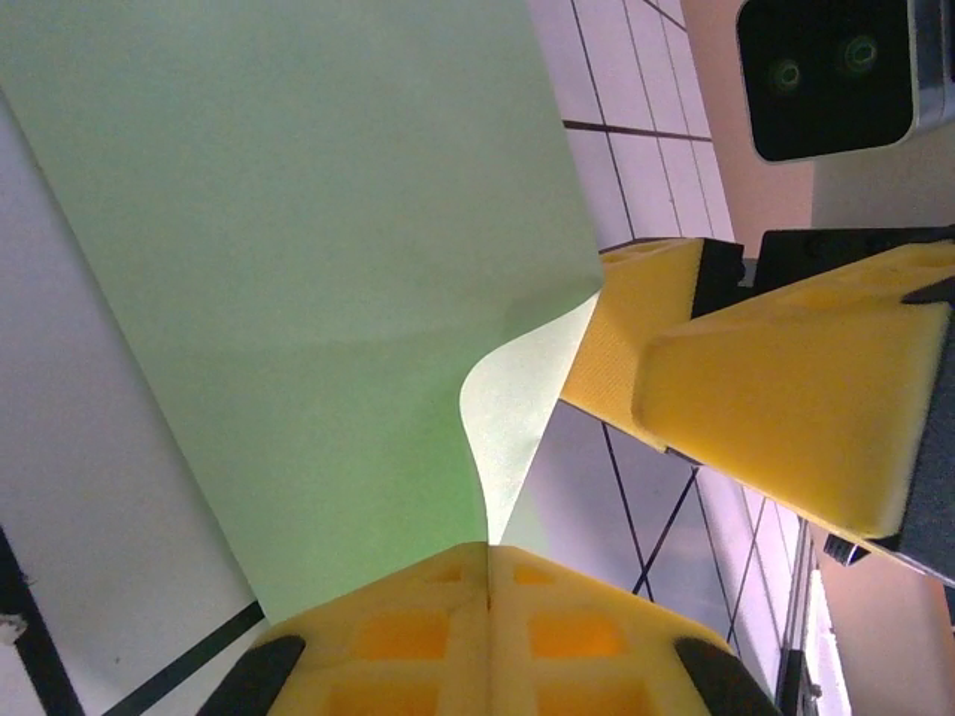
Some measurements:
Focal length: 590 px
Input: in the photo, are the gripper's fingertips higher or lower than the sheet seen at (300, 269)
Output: Lower
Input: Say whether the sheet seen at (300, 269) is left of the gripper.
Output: Yes
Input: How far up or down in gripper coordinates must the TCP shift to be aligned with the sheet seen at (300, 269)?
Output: 0.032m up
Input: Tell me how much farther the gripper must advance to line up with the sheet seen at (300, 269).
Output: About 0.059m
